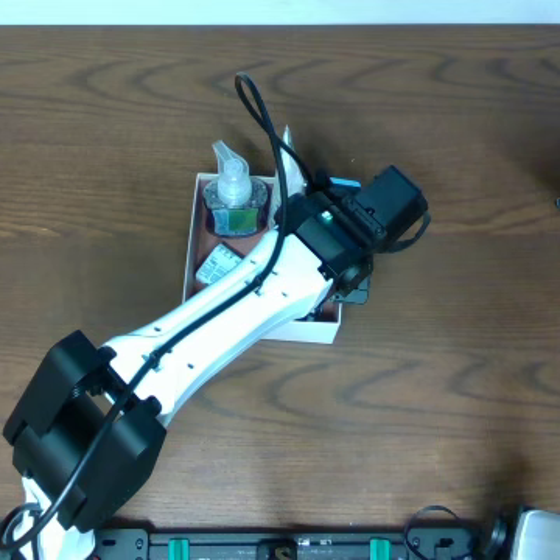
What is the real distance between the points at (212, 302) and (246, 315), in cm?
2.6
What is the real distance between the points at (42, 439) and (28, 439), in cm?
1.1
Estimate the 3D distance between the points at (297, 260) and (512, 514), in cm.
38.7
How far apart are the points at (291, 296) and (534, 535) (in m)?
0.352
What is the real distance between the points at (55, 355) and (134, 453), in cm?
8.1
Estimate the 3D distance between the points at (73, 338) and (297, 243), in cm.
18.5
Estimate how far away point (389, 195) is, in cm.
60.9
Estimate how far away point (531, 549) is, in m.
0.653
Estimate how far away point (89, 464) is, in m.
0.453
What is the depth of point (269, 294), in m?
0.512
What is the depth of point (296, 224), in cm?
54.9
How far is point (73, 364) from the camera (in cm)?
44.8
